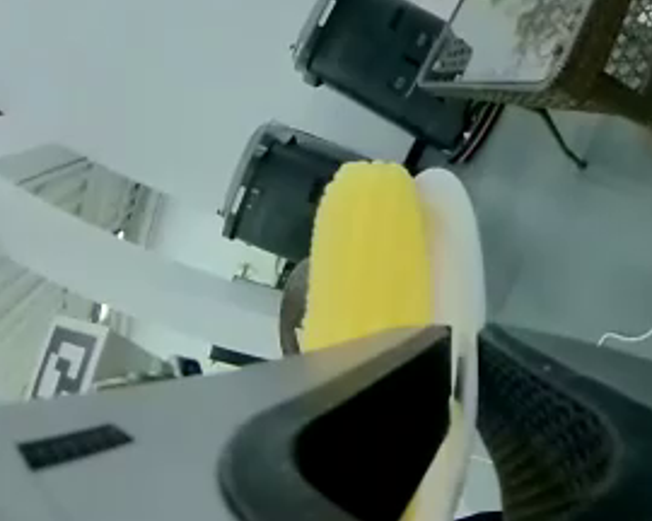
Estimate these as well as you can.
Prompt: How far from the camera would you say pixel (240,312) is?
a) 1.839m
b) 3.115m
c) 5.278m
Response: a

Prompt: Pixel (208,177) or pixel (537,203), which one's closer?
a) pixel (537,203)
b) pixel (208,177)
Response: a

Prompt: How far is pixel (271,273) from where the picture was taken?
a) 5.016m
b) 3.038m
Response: b

